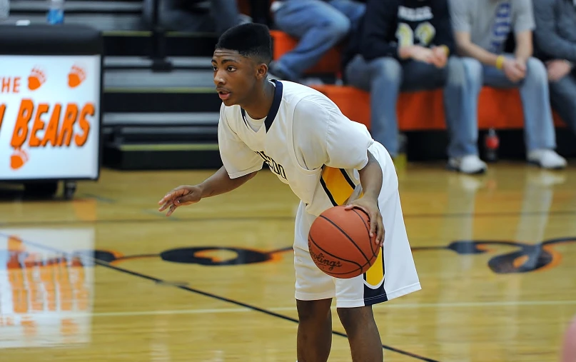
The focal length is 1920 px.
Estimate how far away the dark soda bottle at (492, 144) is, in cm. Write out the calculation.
Edge pixels: (491, 128), (491, 161)
Real span ≈ 31.3 cm
Apparent span = 161 - 128 = 33 px
Depth = focal length · real span / apparent span = 1920 · 31.3 / 33 = 1821.1 cm
